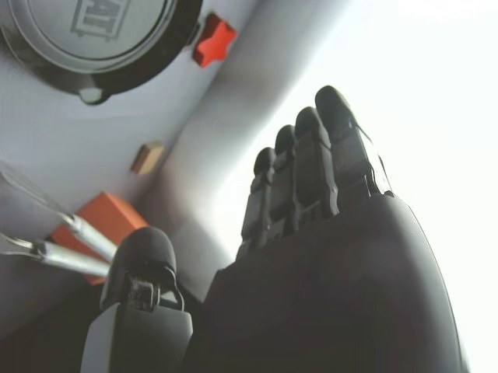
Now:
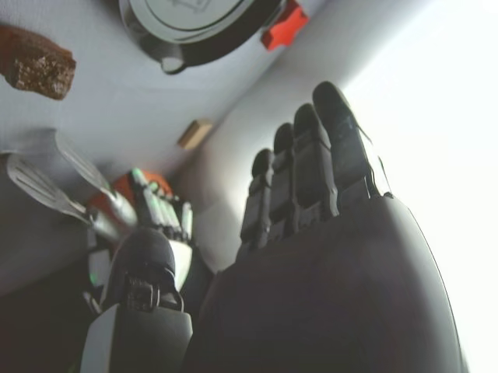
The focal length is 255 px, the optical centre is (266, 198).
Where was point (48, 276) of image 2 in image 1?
[21, 325]
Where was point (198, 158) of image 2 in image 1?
[159, 182]
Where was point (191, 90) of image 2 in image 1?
[128, 116]
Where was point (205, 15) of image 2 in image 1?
[120, 42]
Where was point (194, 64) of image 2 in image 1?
[119, 92]
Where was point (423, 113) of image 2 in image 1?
[366, 107]
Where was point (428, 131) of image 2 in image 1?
[374, 125]
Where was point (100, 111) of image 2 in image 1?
[30, 151]
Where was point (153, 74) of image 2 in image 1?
[78, 108]
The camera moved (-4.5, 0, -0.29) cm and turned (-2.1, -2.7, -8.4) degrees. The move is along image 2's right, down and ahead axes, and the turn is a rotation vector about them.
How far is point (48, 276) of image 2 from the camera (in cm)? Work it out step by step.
In image 1: (21, 325)
Lens distortion: too large to triangulate
Estimated depth: about 59.2 cm
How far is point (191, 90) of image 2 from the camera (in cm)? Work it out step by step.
In image 1: (128, 116)
Lens distortion: small
Corrected for the turn = (128, 116) rotated by (2.1, 2.7, 8.4) degrees = (155, 89)
Disparity in x = 155 - 191 = -36 px
Pixels from centre = 155 - 266 = -111 px
Depth = (focal length * move right - pixels from centre * move ahead) / disparity = (255 * (-4.5) - (-111) * (-0.29)) / (-36) = (-1147.5 - 32.19) / (-36) = -1179.69 / (-36) = 32.8 cm
